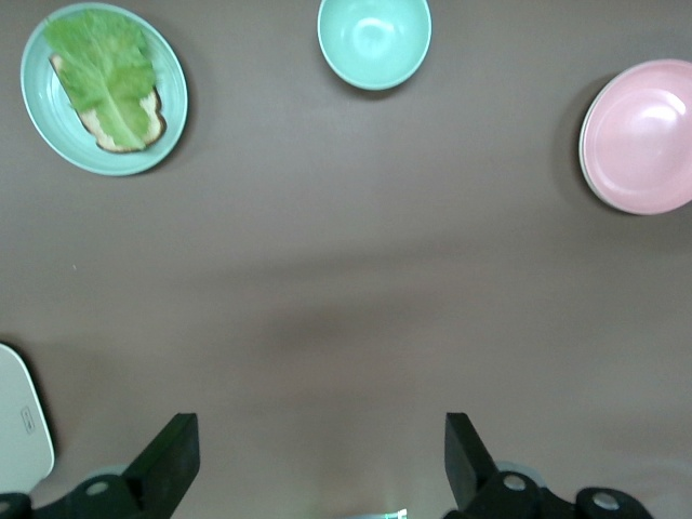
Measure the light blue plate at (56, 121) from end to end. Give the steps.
Physical span ≈ 20.2 cm
Endpoints: (48, 144), (159, 33)
Apparent span = sqrt((159 - 48)^2 + (144 - 33)^2) = 157 px
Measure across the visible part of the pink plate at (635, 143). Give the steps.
Physical span ≈ 19.3 cm
Endpoints: (635, 66), (635, 213)
Apparent span = 213 - 66 = 147 px
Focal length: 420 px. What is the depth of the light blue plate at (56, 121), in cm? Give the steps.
Depth = focal length * physical span / apparent span = 420 * 20.2 / 157 = 54.0 cm
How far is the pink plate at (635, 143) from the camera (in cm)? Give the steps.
Depth = focal length * physical span / apparent span = 420 * 19.3 / 147 = 55.1 cm
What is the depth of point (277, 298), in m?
0.611
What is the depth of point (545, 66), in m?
0.557
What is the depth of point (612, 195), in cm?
58.2
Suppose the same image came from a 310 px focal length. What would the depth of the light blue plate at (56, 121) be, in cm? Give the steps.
Depth = focal length * physical span / apparent span = 310 * 20.2 / 157 = 39.9 cm
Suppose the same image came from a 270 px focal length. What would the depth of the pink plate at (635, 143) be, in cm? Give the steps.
Depth = focal length * physical span / apparent span = 270 * 19.3 / 147 = 35.4 cm
